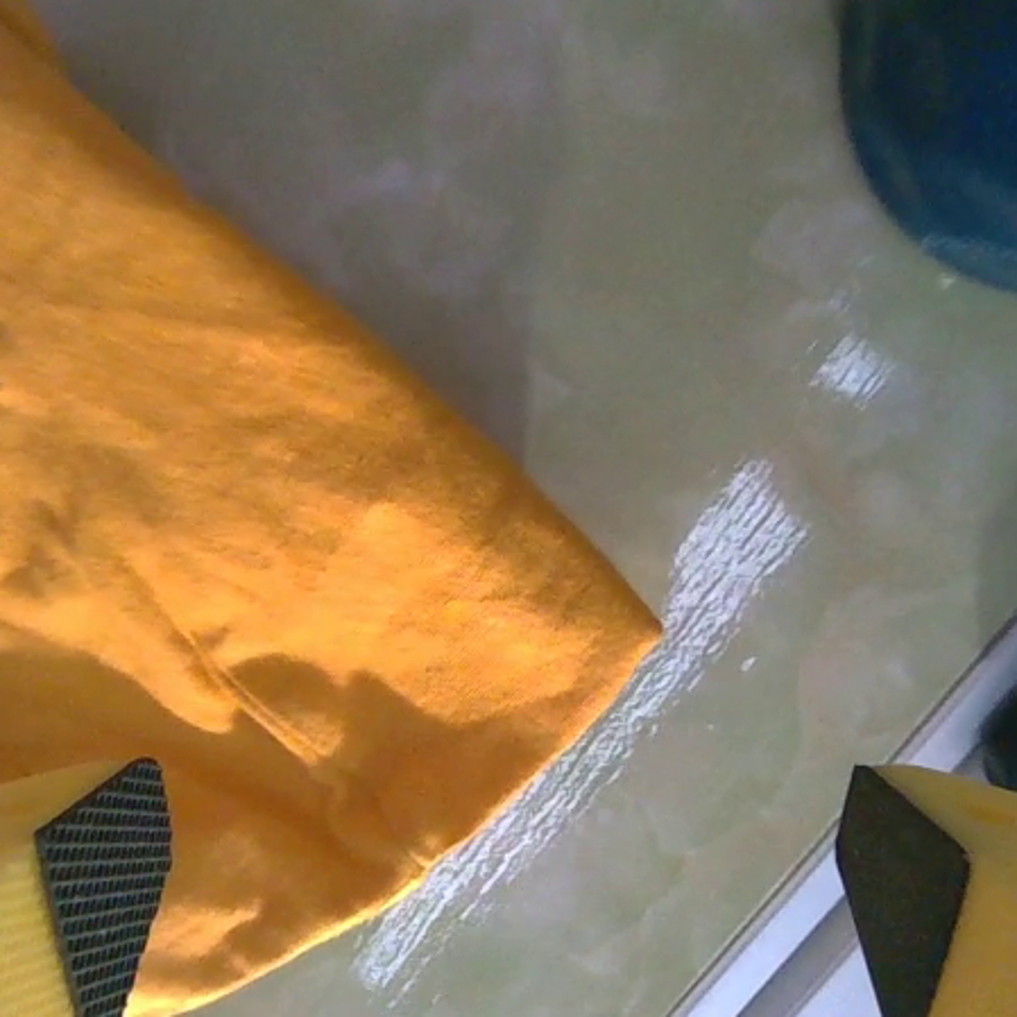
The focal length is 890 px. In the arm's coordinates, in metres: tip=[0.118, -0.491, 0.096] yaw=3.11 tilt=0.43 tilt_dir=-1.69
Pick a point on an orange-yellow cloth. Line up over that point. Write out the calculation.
Orange-yellow cloth: at (109, 501)
Going straight down, the gripper lands at: (488, 628)
Error right in the image ≈ -0.059 m
Error up in the image ≈ 0.022 m
Image right, in the arm's axes = (cos(yaw), sin(yaw)) = (cos(3.11), sin(3.11)) = (-1.000, 0.032)
Image up, in the arm's axes = (-sin(yaw), cos(yaw)) = (-0.032, -1.000)
Move = error right × image right + error up × image up = -0.059 × (-1.000, 0.032) + 0.022 × (-0.032, -1.000) = (0.058, -0.024) m
Target = tip + move = (0.118, -0.491) + (0.058, -0.024) = (0.176, -0.515) m
Distance to move = √(0.058² + (-0.024)²) = 0.063 m
Lined up to begin with (within 0.02 m)? 0.063 ≥ 0.02, so no
